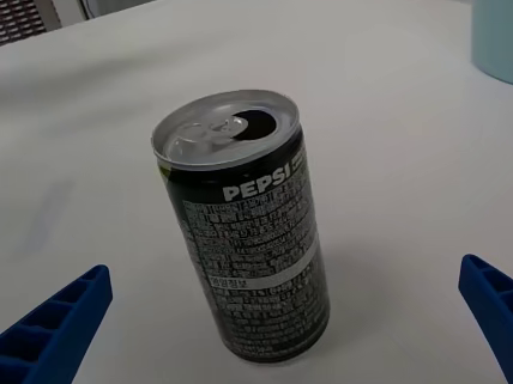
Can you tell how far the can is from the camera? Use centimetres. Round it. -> roughly 15 centimetres
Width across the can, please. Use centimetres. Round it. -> roughly 5 centimetres
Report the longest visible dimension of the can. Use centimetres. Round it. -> roughly 11 centimetres
